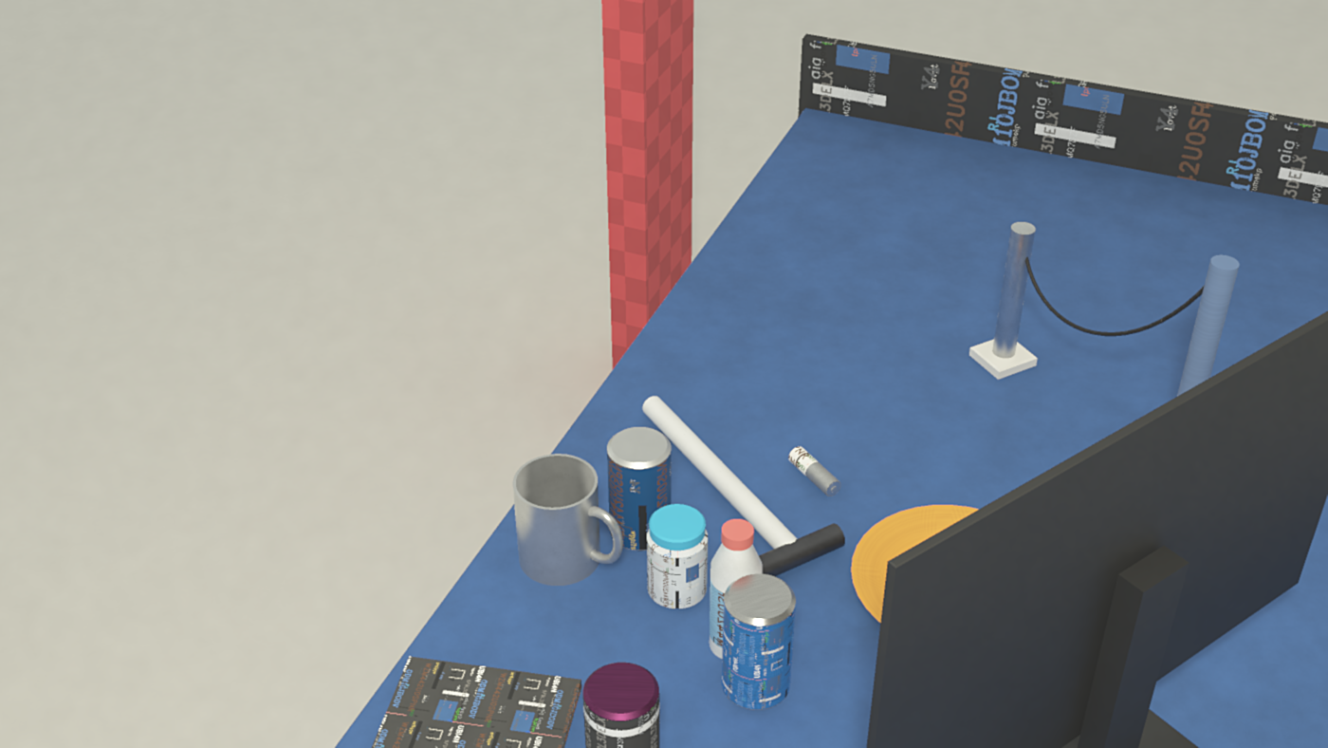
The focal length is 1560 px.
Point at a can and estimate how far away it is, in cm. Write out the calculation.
Position in the image: (757, 641)
Endpoints: (755, 709), (760, 575)
Span in the image = √((760 - 755)² + (709 - 575)²) = 134 px
Real span ≈ 13.2 cm
Distance = focal length × real span / span in the image = 1560 × 13.2 / 134 = 153.7 cm
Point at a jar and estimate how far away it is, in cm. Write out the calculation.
Position in the image: (676, 556)
Endpoints: (677, 504), (677, 607)
Span in the image = 607 - 504 = 103 px
Real span ≈ 10.6 cm
Distance = focal length × real span / span in the image = 1560 × 10.6 / 103 = 160.5 cm
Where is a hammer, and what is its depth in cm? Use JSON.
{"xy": [745, 499], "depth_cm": 168.4}
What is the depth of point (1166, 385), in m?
1.881
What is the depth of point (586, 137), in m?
4.089
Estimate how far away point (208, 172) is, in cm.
394.9
